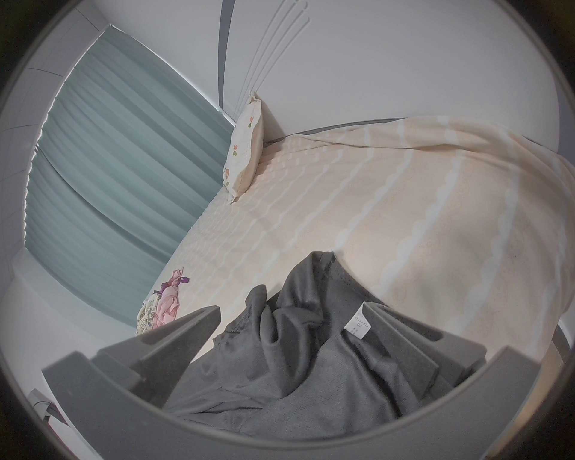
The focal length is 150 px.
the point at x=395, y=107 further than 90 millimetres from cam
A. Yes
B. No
A.
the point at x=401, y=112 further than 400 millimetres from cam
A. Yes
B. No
B.
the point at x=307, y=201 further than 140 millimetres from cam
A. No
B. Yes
B.
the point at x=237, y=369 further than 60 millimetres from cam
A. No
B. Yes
B.
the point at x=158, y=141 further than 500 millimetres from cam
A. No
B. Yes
B.
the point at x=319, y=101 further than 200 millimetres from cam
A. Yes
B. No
A.
